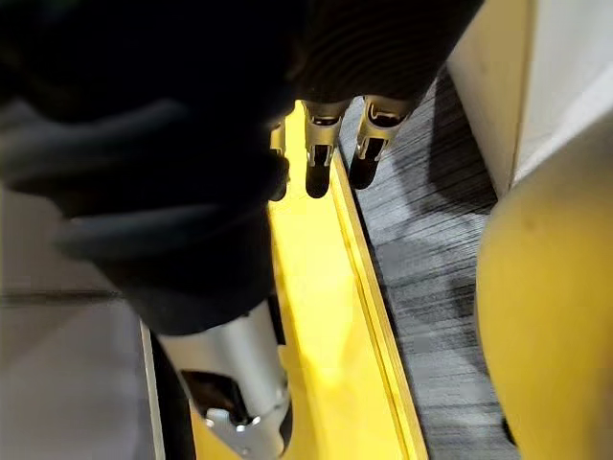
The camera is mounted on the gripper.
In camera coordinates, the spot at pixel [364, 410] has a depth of 405 mm.
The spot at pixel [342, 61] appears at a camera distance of 66 mm.
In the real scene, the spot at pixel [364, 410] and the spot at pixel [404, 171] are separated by 435 mm, point to point.
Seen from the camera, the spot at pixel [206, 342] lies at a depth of 70 mm.
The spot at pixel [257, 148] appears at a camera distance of 57 mm.
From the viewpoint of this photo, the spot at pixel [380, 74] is 71 mm away.
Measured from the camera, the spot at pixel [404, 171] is 579 mm away.
